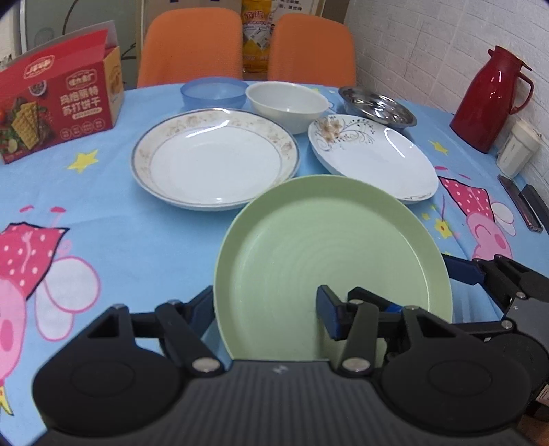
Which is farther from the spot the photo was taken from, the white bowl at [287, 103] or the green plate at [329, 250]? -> white bowl
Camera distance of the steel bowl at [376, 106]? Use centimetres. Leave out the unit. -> 41.7
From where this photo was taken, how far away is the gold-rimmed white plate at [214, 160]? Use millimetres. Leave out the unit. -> 275
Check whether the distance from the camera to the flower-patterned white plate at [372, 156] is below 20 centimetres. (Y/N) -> N
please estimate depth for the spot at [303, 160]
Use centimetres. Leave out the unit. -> 30.6
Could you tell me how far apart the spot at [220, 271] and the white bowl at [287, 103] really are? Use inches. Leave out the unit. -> 12.3
